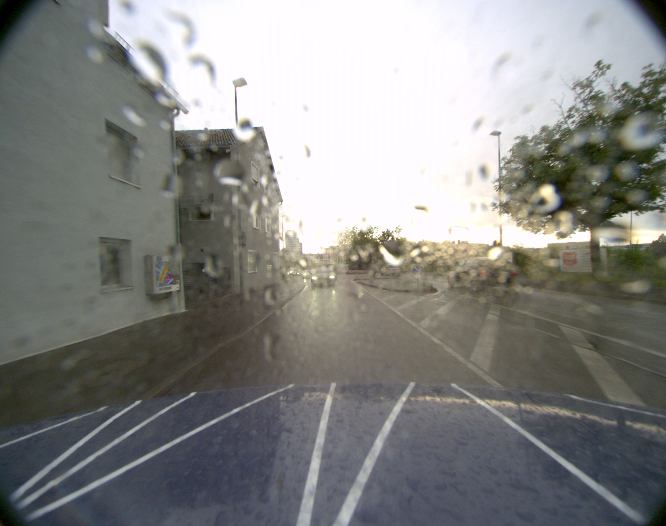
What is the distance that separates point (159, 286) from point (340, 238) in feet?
237

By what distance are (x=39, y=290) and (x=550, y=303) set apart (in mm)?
12998

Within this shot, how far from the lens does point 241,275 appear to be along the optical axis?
11.1 metres

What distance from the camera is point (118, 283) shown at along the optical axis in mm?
5672

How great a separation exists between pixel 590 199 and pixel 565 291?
3.70 m

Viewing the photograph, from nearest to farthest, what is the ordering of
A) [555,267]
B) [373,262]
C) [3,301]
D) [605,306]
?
[3,301] < [605,306] < [555,267] < [373,262]

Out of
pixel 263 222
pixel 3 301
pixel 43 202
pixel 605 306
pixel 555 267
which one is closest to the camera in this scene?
pixel 3 301

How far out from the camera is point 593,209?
8507 millimetres

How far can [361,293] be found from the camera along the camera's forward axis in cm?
1308

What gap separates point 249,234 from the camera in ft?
45.1

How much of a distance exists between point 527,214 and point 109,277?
1638 cm

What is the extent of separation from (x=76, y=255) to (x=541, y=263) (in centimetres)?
2783

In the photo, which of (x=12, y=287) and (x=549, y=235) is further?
(x=549, y=235)

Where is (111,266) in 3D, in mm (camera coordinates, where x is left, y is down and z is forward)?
(5331, 22, 5601)

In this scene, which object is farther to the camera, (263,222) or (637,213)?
(263,222)

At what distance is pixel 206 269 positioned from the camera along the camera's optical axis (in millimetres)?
11595

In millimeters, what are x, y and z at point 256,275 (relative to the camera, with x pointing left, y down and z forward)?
(4866, 636, 14695)

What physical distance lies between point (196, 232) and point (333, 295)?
25.1 ft

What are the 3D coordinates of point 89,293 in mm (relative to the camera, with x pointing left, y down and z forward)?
(5012, 577, 4780)

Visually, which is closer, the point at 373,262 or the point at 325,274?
the point at 325,274

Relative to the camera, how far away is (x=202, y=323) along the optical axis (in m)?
6.73

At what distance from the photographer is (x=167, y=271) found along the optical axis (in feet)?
21.5

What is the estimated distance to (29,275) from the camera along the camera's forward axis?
3.88m
